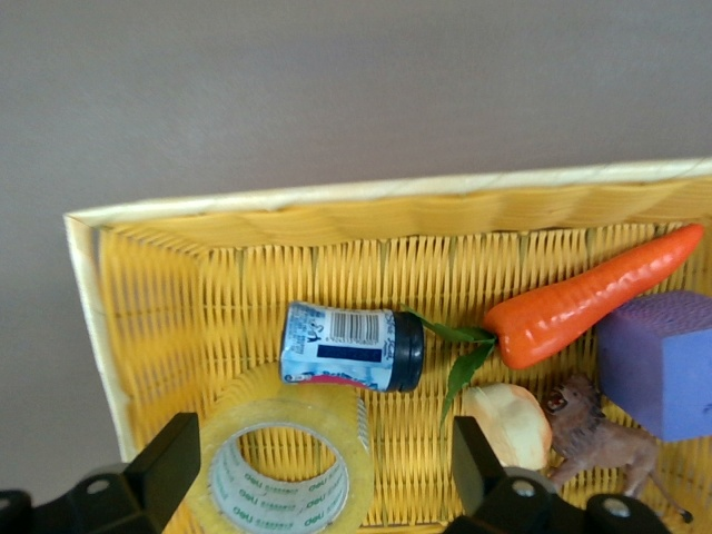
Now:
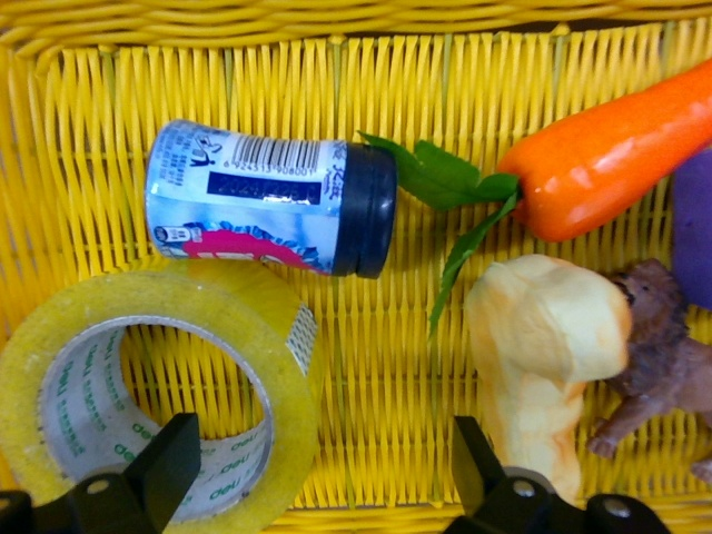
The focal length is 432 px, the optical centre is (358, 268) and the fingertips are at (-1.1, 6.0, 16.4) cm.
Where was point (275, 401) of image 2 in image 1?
[350, 469]
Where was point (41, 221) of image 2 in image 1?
[191, 348]
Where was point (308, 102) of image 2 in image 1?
[364, 275]
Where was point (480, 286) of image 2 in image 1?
[472, 401]
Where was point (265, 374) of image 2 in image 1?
[345, 454]
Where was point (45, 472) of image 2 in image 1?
[209, 510]
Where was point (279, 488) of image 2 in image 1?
[350, 520]
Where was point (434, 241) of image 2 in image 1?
[443, 355]
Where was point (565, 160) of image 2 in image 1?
[522, 326]
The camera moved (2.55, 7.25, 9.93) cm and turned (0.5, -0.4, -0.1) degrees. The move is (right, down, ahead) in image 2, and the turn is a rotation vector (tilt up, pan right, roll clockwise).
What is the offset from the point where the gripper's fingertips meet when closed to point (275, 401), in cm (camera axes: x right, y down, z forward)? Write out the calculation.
Match in image 1: (350, 469)
Lens distortion: small
Without the rotation = (350, 469) rotated by (-0.5, 0.4, 0.1) degrees = (353, 474)
Shift in x = 353 − 275 = 78 px
Pixels from centre = 353 − 358 = -5 px
Depth = (focal length × move right − pixels from centre × move ahead) ÷ shift = (432 × 2.55 − (-5) × 9.93) ÷ 78 = (1101.6 − (-49.65)) ÷ 78 = 1151.25 ÷ 78 = 14.8 cm
Right of the camera = (x − centre x) × depth ÷ focal length = (275 − 358) × 14.8 ÷ 432 = -2.8 cm
Down from the camera = (y − centre y) × depth ÷ focal length = (401 − 268) × 14.8 ÷ 432 = 4.6 cm
Offset = (right, down, depth) − fingertips = (-2.8, 4.6, 14.8) − (-1.1, 6.0, 16.4) = (-1.7, -1.4, -1.6) cm
Is that point where the fingertips would close? maybe
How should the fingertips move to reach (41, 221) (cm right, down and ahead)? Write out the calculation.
Match in image 1: (191, 348)
Lens distortion: small
Without the rotation = (191, 348) rotated by (-0.5, 0.4, 0.1) degrees = (194, 351)
Shift in x = 194 − 41 = 153 px
Pixels from centre = 194 − 358 = -164 px
Depth = (focal length × move right − pixels from centre × move ahead) ÷ shift = (432 × 2.55 − (-164) × 9.93) ÷ 153 = (1101.6 − (-1628.52)) ÷ 153 = 2730.12 ÷ 153 = 17.8 cm
Right of the camera ≈ -13.2 cm
Down from the camera ≈ -2.0 cm
Offset = (right, down, depth) − fingertips = (-13.2, -2.0, 17.8) − (-1.1, 6.0, 16.4) = (-12.1, -8.0, 1.4) cm
Is that point where the fingertips would close? no
